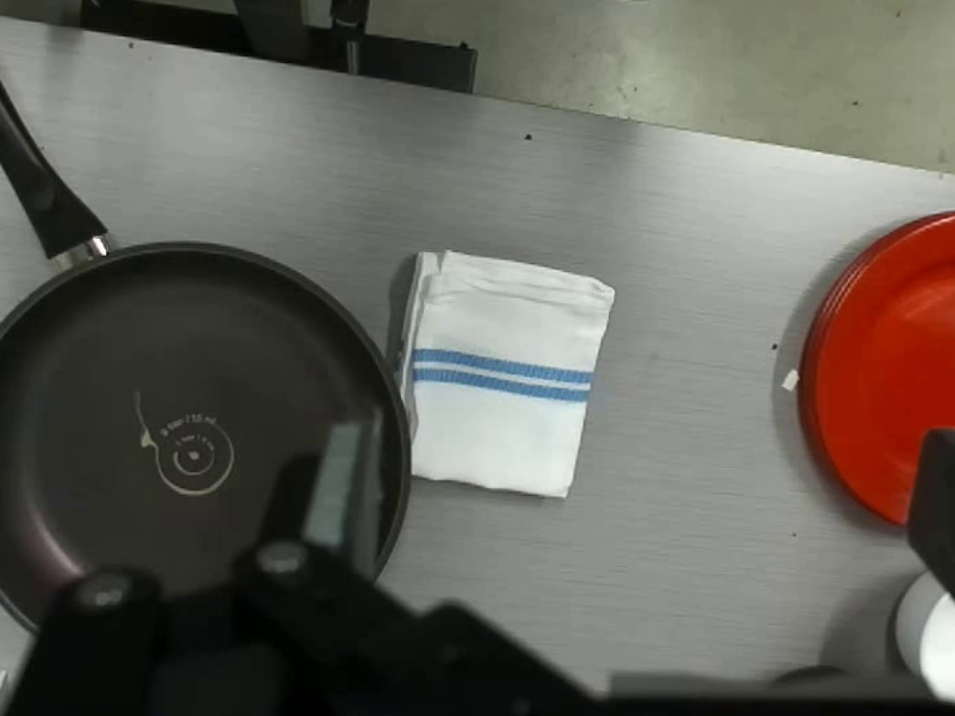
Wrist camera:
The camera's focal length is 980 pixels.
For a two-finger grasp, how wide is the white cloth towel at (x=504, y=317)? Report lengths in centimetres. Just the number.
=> 13.9
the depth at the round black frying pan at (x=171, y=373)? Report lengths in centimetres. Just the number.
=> 69.5
